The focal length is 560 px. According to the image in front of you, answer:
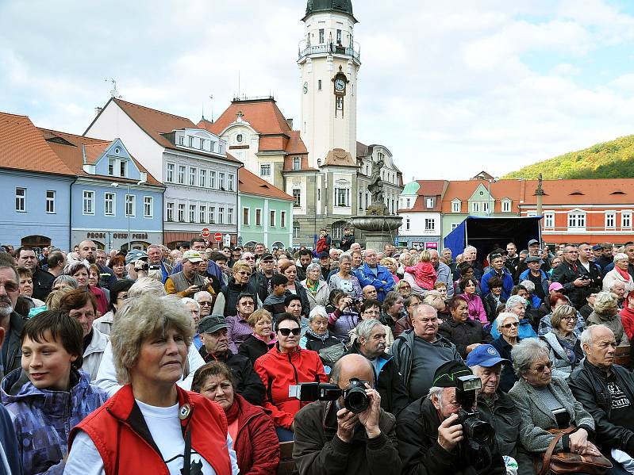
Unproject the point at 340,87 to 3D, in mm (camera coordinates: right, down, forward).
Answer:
(2529, -16487, 62033)

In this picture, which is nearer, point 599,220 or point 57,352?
point 57,352

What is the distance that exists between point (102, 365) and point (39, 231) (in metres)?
32.0

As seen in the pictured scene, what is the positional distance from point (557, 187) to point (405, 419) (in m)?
72.8

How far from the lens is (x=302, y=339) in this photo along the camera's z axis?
7.13 meters

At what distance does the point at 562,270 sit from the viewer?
11.1 m

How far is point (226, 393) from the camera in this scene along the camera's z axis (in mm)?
4410

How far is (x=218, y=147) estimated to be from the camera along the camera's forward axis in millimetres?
48775

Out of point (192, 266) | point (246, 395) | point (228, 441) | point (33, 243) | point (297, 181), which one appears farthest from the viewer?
point (297, 181)

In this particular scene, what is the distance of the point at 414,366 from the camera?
18.5 feet

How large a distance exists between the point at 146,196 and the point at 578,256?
33765 mm

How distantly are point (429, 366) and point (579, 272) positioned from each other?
23.1ft

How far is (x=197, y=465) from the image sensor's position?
2519 millimetres

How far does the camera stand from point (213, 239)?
4634 centimetres

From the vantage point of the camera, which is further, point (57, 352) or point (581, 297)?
point (581, 297)

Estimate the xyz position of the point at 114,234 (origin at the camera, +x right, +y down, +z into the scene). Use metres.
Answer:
(-13.35, -0.21, 37.21)

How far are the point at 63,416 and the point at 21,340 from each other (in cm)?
54

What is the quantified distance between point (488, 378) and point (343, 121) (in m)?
59.0

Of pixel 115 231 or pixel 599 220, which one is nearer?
pixel 115 231

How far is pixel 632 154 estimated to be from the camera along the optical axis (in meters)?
76.5

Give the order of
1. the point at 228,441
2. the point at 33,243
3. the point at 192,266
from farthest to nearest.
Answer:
the point at 33,243 → the point at 192,266 → the point at 228,441

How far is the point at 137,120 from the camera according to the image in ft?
140

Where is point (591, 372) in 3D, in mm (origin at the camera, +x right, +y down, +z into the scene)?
(2756, 1354, 5666)
